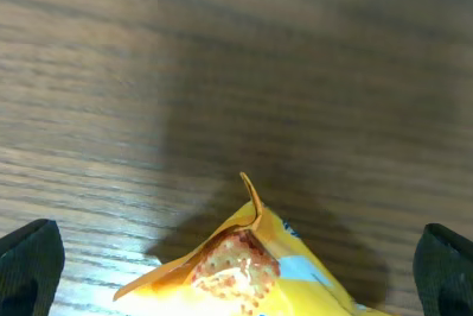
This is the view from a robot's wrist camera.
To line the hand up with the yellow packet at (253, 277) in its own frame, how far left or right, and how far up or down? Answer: Right by 6 millimetres, then down by 27 millimetres.
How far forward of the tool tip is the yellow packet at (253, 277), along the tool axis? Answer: Around 12 millimetres.
